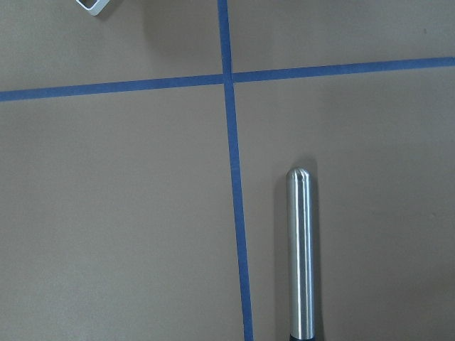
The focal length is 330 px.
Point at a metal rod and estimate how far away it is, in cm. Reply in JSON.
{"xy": [299, 198], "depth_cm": 33.5}
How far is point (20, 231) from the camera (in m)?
0.35
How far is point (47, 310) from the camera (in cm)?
35.4
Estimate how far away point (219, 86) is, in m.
0.34
